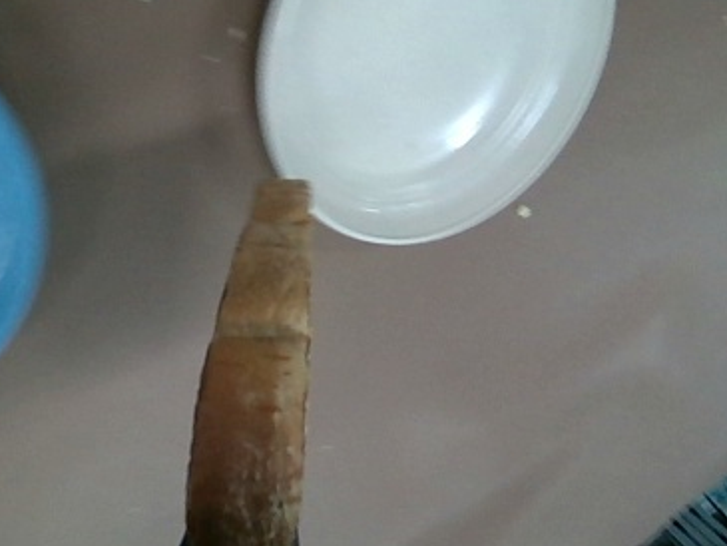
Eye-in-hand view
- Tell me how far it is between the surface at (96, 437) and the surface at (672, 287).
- About 451 millimetres
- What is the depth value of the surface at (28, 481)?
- About 398 millimetres
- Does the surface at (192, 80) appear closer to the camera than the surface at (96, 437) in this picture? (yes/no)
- Yes
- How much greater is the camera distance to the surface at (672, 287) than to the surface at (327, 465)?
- About 111 millimetres
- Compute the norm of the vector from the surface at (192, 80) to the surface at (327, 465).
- About 286 millimetres
